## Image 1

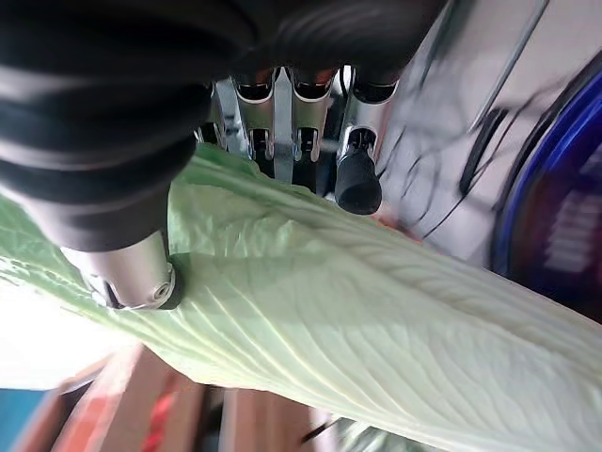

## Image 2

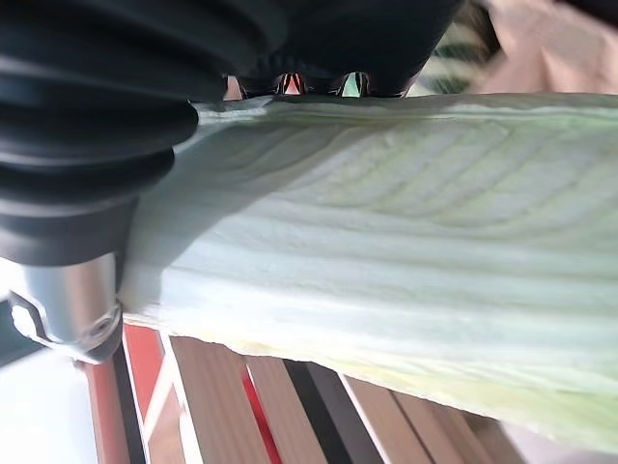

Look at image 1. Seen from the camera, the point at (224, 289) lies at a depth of 4.4 inches.
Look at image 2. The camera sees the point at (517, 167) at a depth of 2.9 inches.
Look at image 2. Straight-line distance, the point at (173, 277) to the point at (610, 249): 4.1 inches.
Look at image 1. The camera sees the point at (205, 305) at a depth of 4.5 inches.
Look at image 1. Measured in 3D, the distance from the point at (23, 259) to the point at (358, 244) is 5.1 inches.
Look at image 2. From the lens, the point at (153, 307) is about 3.5 inches away.
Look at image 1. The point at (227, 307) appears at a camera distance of 4.5 inches.
